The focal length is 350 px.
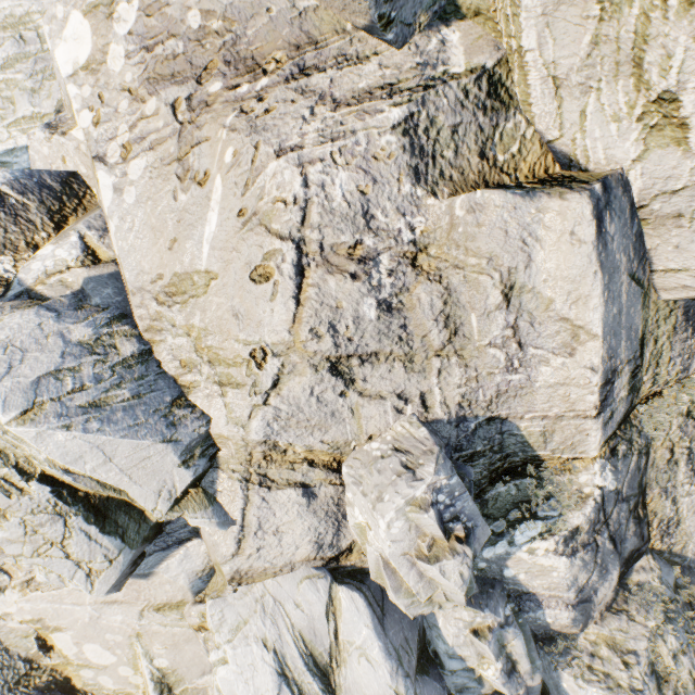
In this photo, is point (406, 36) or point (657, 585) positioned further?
point (657, 585)

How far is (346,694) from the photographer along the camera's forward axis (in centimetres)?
761

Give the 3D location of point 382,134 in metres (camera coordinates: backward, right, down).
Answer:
(-5.59, 0.57, -3.43)

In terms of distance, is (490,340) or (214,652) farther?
(214,652)

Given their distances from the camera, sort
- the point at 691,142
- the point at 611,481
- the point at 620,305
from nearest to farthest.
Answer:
the point at 691,142
the point at 620,305
the point at 611,481

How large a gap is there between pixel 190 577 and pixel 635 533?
36.2 ft

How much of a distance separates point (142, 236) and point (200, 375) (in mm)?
2837

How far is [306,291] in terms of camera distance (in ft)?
20.1

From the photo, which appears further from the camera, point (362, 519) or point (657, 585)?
point (657, 585)

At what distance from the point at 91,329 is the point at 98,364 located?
0.72 metres

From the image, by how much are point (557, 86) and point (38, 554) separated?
12315 millimetres

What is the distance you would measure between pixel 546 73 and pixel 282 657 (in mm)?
11954

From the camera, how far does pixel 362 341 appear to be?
6.50 meters

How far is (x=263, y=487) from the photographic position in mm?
7141

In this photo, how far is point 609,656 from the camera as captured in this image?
333 inches

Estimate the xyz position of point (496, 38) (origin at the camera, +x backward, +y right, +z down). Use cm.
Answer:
(-552, 237, -491)

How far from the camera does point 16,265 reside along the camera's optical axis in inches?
280

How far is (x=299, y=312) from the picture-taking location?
6.21 m

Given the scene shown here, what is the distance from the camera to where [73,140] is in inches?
268

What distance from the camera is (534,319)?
633cm

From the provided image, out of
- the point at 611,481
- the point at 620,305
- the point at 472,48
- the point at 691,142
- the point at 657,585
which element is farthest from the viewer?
the point at 657,585

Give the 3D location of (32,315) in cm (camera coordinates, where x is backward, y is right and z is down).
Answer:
(-662, -601, -61)

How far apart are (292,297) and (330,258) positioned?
3.08 feet
